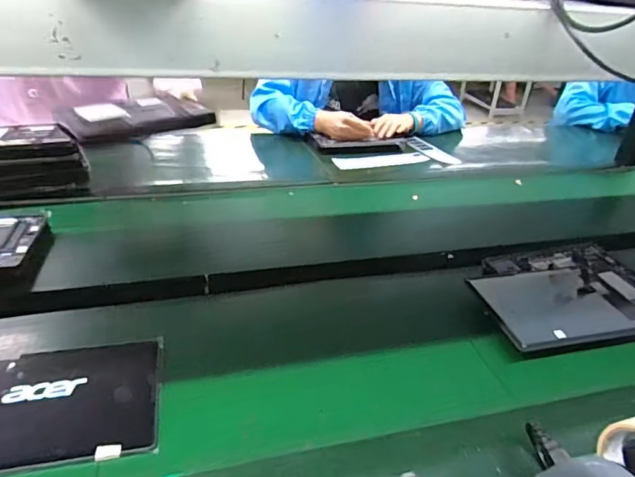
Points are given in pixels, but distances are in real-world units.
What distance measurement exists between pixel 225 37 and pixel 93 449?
456 millimetres

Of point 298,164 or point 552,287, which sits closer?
point 552,287

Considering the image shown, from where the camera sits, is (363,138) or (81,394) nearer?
(81,394)

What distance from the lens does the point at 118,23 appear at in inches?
10.31

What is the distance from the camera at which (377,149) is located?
137.7cm

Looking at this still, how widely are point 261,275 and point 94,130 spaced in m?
0.37

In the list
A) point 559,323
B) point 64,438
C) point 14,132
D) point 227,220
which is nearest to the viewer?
point 64,438

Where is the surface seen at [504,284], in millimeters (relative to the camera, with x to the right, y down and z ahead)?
(346, 85, 894)

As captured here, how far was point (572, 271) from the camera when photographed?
0.82m

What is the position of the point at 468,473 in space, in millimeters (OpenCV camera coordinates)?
(168, 260, 536)

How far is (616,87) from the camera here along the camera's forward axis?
69.50 inches

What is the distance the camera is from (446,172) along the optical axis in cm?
136.2

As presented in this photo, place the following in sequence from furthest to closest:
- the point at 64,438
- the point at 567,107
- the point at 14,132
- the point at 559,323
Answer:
the point at 567,107, the point at 14,132, the point at 559,323, the point at 64,438

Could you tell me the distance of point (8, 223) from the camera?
2.733 ft

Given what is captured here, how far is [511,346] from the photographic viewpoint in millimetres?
685

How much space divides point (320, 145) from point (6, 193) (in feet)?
2.41

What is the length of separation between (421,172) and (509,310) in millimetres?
626

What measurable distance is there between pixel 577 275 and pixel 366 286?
0.35m

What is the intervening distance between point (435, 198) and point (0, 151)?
3.258 ft

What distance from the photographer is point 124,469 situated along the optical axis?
497 millimetres

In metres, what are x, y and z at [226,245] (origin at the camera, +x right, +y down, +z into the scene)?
(-0.242, 0.019, 1.273)

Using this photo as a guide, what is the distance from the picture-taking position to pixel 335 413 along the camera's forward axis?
1.976 ft

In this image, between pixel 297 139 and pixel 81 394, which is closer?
pixel 81 394
